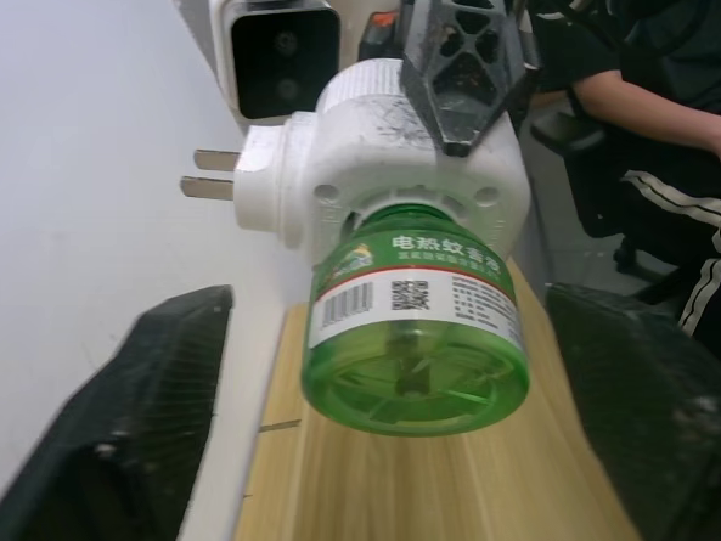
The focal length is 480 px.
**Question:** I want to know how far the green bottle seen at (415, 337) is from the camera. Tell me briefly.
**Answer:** Along the camera's viewing axis, the green bottle seen at (415, 337) is 7.7 cm out.

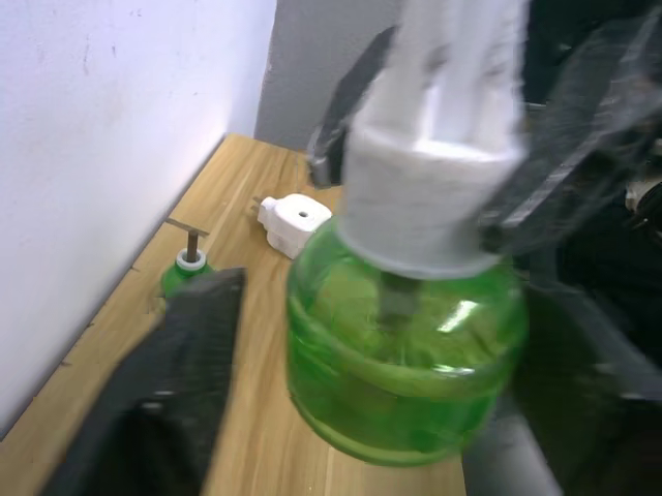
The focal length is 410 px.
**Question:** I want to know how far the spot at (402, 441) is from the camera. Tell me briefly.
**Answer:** Along the camera's viewing axis, the spot at (402, 441) is 8.2 cm out.

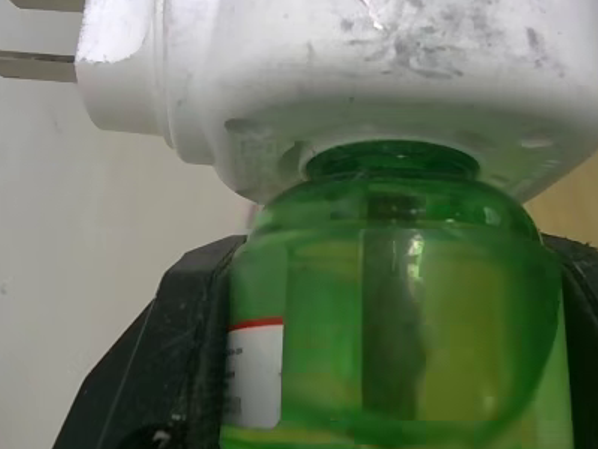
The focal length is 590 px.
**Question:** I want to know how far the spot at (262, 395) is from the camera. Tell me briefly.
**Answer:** Along the camera's viewing axis, the spot at (262, 395) is 6.7 cm out.

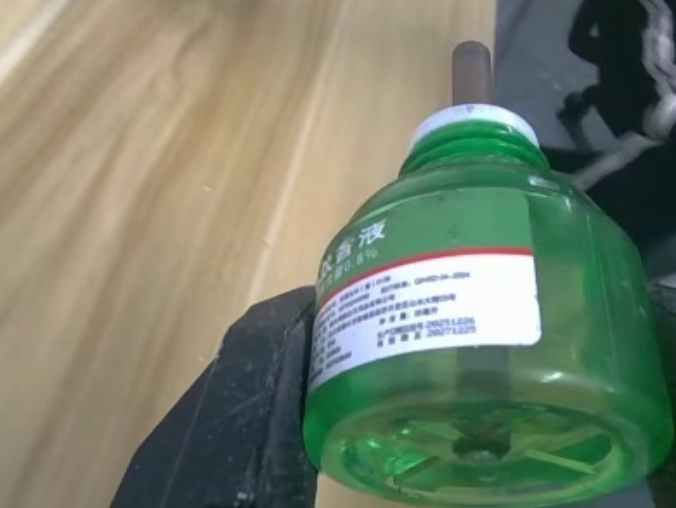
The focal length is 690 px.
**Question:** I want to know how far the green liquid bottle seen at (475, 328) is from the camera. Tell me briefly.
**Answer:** Along the camera's viewing axis, the green liquid bottle seen at (475, 328) is 6.6 cm out.

